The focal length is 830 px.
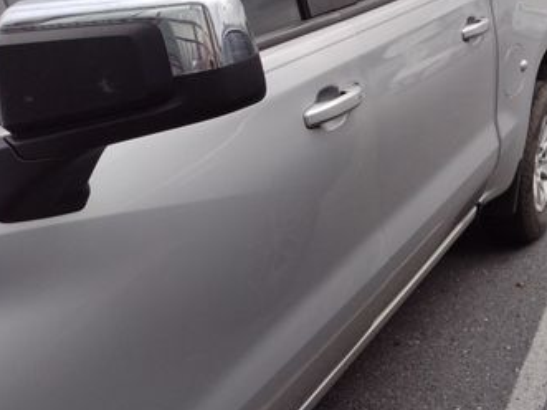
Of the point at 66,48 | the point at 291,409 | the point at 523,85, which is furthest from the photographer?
the point at 523,85

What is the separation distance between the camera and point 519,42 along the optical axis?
333cm

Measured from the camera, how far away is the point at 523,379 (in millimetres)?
2869

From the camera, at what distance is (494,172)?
3.20 metres

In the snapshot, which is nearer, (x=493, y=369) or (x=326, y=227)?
(x=326, y=227)

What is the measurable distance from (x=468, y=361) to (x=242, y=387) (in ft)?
4.97

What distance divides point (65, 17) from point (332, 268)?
118 cm

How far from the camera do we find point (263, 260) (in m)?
1.78

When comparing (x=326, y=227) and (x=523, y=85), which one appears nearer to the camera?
(x=326, y=227)

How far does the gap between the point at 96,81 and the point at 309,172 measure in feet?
2.96

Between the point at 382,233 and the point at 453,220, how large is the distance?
0.68 metres

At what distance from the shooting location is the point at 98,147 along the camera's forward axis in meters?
1.21

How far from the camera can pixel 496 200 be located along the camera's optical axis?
367cm

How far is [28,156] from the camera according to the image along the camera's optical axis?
114 cm

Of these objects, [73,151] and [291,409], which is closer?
[73,151]

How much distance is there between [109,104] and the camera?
108 cm

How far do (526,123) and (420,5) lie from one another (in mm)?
1153

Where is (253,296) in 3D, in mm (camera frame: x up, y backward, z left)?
(-194, -1764, 41)

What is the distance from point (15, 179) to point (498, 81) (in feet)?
7.58

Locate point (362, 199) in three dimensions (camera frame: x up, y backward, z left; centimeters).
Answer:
(2, -218, -24)

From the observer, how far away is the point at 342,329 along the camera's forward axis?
7.12 ft

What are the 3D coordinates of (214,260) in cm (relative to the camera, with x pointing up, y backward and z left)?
(-11, -163, 11)

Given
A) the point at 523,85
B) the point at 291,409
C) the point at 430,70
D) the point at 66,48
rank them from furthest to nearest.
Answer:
the point at 523,85
the point at 430,70
the point at 291,409
the point at 66,48
